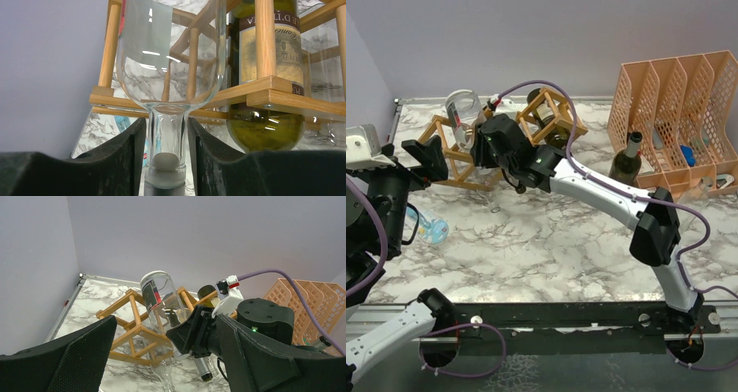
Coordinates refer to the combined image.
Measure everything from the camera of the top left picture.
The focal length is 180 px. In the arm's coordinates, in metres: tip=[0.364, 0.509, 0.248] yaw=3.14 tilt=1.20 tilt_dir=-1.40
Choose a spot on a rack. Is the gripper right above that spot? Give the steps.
Rack: pixel (265, 92)
Going straight down, the gripper lands at: (167, 121)
Error right in the picture ~ 0.076 m
Error up in the picture ~ 0.011 m
Picture right, in the arm's axes = (cos(yaw), sin(yaw)) = (cos(3.14), sin(3.14)) = (-1.000, 0.002)
Picture up, in the arm's axes = (-sin(yaw), cos(yaw)) = (-0.002, -1.000)
Move = error right * picture right + error up * picture up = 0.076 * (-1.000, 0.002) + 0.011 * (-0.002, -1.000) = (-0.076, -0.011) m
New position = tip + move = (0.364, 0.509) + (-0.076, -0.011) = (0.288, 0.498) m
Distance to move = sqrt((-0.076)**2 + (-0.011)**2) = 0.077 m
Lined up (within 0.02 m)? 0.077 >= 0.02, so no
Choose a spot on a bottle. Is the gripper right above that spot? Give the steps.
Bottle: pixel (167, 134)
Going straight down, the gripper lands at: (167, 121)
Error right in the picture ~ 0.008 m
Error up in the picture ~ -0.013 m
Picture right, in the arm's axes = (cos(yaw), sin(yaw)) = (cos(3.14), sin(3.14)) = (-1.000, 0.002)
Picture up, in the arm's axes = (-sin(yaw), cos(yaw)) = (-0.002, -1.000)
Move = error right * picture right + error up * picture up = 0.008 * (-1.000, 0.002) + (-0.013) * (-0.002, -1.000) = (-0.008, 0.013) m
New position = tip + move = (0.364, 0.509) + (-0.008, 0.013) = (0.356, 0.522) m
Distance to move = sqrt((-0.008)**2 + 0.013**2) = 0.015 m
Lined up (within 0.02 m)? 0.015 < 0.02, so yes
